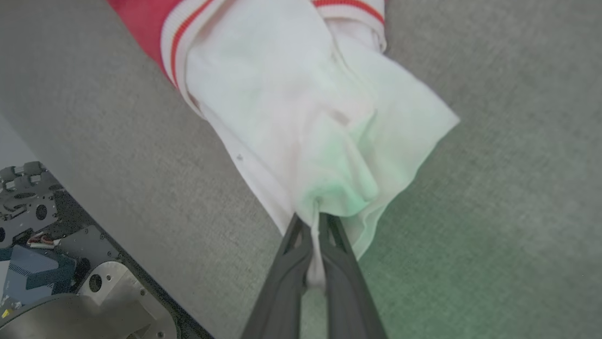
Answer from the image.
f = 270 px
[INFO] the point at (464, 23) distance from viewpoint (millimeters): 99
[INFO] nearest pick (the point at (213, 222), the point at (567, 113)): point at (567, 113)
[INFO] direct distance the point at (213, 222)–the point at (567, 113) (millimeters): 152
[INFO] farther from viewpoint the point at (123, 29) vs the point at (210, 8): point at (123, 29)
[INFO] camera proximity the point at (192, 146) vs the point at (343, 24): point at (343, 24)
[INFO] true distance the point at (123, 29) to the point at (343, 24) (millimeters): 124
